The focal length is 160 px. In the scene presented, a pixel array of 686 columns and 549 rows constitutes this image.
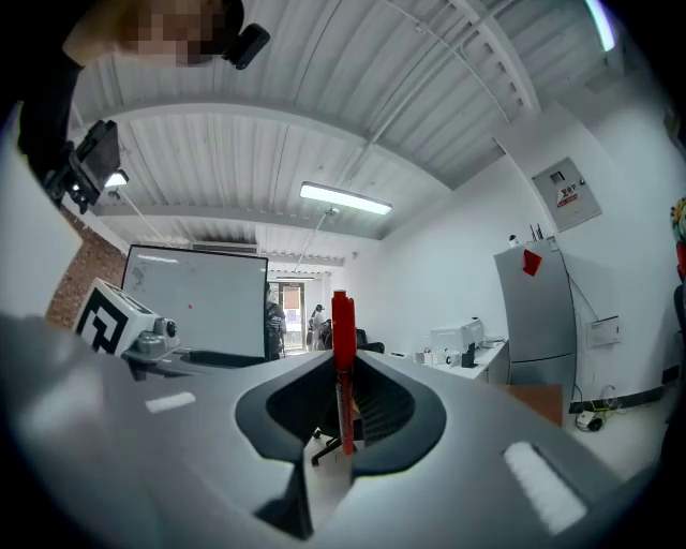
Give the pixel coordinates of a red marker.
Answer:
(343,349)

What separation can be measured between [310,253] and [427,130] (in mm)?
3513

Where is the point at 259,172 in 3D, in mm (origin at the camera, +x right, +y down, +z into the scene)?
(-1023, -1213, 1640)

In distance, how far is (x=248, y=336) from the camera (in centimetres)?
103.2

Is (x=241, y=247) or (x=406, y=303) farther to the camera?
(x=241, y=247)

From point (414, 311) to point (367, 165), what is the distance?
2159mm

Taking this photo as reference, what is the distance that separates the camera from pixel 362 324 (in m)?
3.694

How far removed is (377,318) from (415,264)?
1399 millimetres

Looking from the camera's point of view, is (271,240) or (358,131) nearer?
(358,131)

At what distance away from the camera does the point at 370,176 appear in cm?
188.4

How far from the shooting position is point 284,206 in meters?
2.330

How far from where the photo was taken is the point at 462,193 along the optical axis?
169.3cm

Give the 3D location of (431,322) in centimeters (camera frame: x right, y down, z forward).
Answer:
(122.4, 70.2, 208.5)

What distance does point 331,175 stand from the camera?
184.4 cm

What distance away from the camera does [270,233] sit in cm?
303.3

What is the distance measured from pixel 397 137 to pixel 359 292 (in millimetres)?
3169

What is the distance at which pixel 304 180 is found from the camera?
6.160 feet

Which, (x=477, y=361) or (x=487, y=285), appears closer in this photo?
(x=477, y=361)
